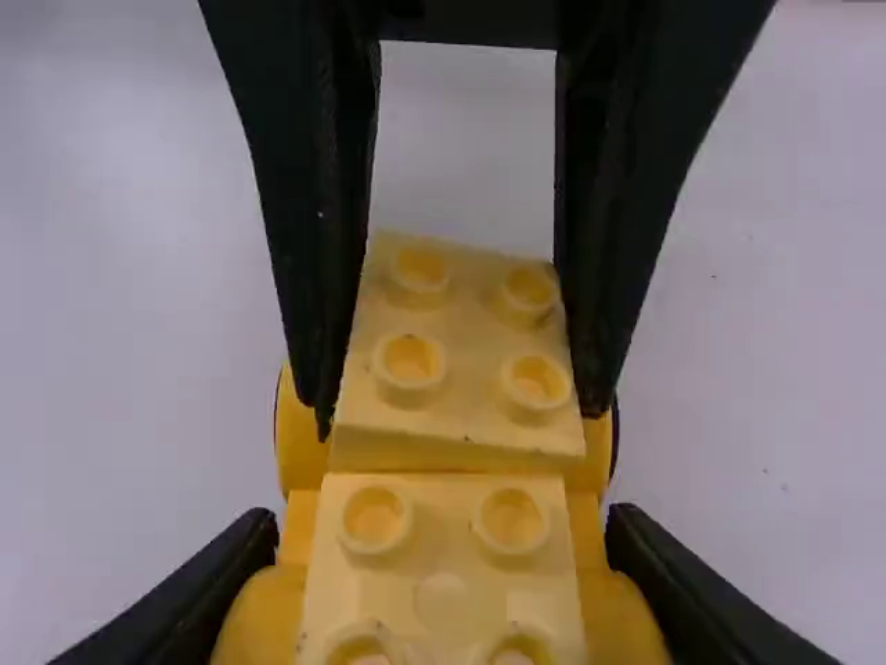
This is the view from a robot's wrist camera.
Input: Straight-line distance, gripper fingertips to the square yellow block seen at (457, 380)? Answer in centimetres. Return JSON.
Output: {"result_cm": 3.7}
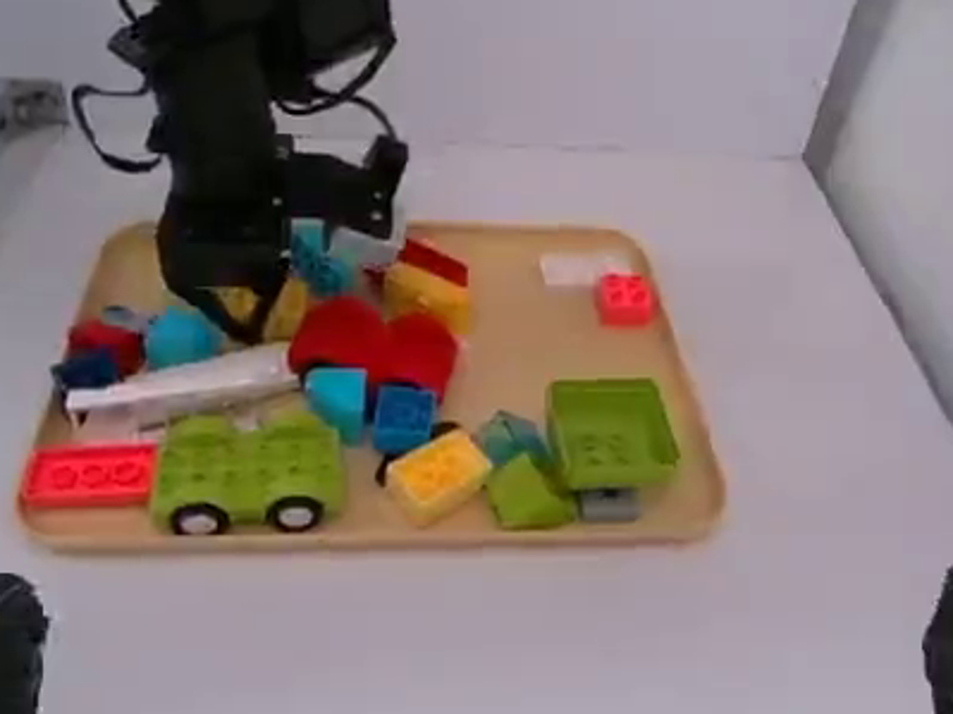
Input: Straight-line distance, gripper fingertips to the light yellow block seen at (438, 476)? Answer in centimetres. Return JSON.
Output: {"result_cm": 40.8}
